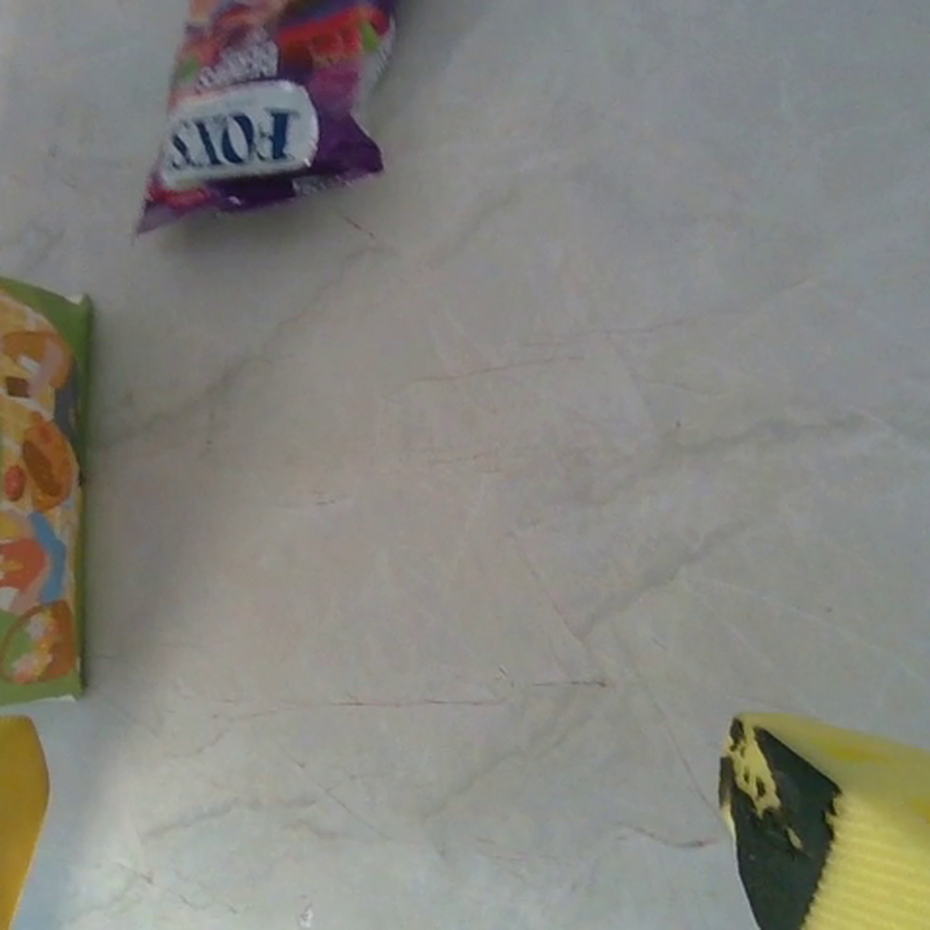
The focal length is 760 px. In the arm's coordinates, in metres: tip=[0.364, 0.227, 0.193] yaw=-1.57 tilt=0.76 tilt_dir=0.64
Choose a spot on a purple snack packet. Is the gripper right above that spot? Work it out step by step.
Purple snack packet: pixel (272, 82)
Going straight down, the gripper lands at: (649, 635)
Error right in the image ≈ -0.120 m
Error up in the image ≈ 0.209 m
Image right, in the arm's axes = (cos(yaw), sin(yaw)) = (cos(-1.57), sin(-1.57)) = (0.001, -1.000)
Image up, in the arm's axes = (-sin(yaw), cos(yaw)) = (1.000, 0.001)
Move = error right × image right + error up × image up = -0.120 × (0.001, -1.000) + 0.209 × (1.000, 0.001) = (0.209, 0.120) m
Target = tip + move = (0.364, 0.227) + (0.209, 0.120) = (0.573, 0.347) m
Length of the move = √(0.209² + 0.120²) = 0.241 m
Lined up (within 0.02 m)? 0.241 ≥ 0.02, so no
